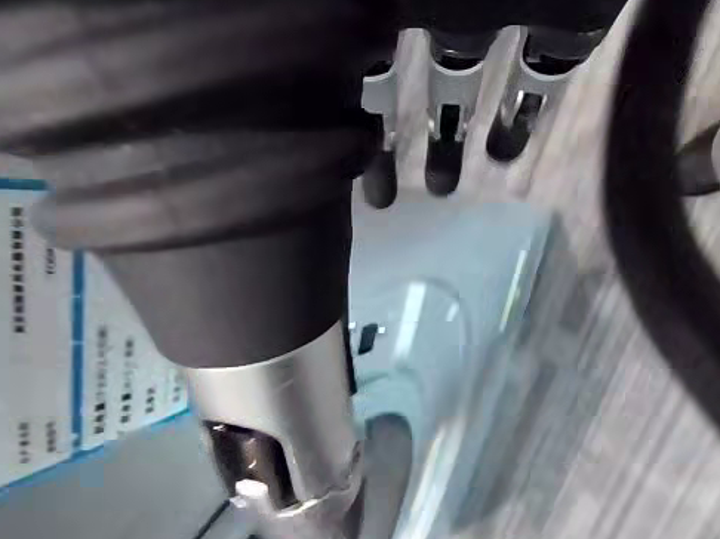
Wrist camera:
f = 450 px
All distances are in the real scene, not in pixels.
Operator: Can you measure point (332, 182) to point (597, 295)? Roughly is fine.
Robot: About 58 centimetres
Operator: What's the depth to point (332, 182)? Roughly is fine.
Robot: About 6 centimetres
Operator: From this vantage point, how far off is point (325, 8)? Roughly is fine.
Robot: About 5 centimetres
